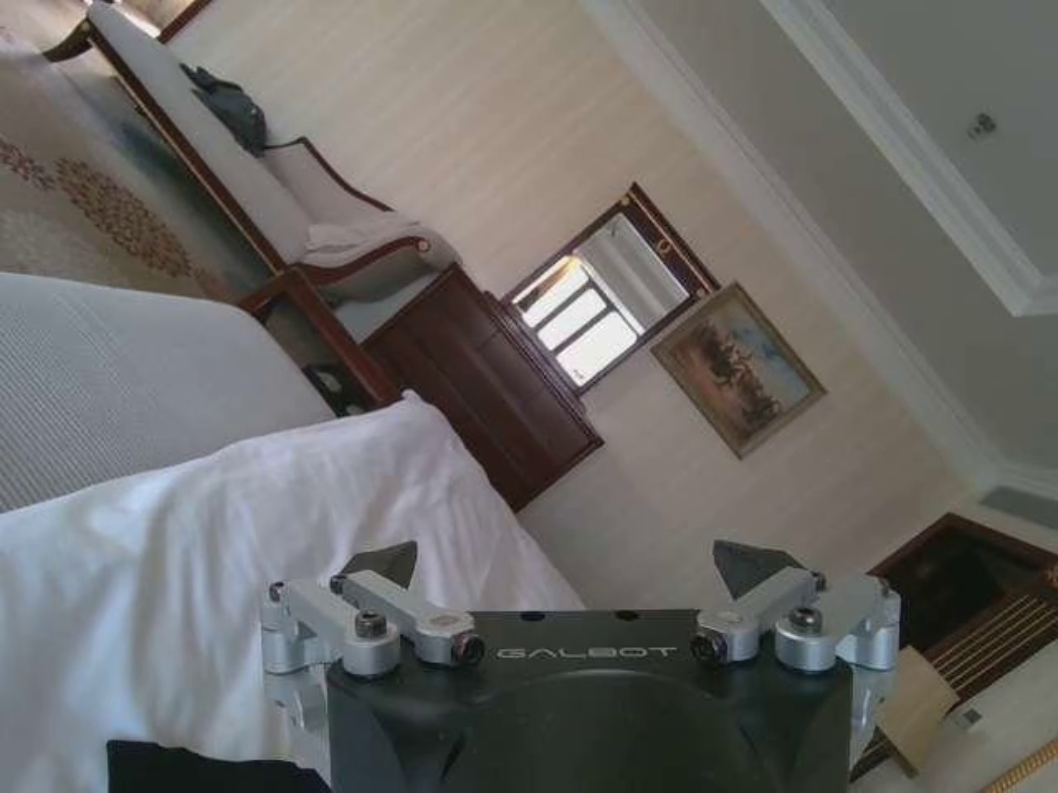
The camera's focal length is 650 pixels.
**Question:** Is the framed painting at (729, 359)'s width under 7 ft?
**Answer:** yes

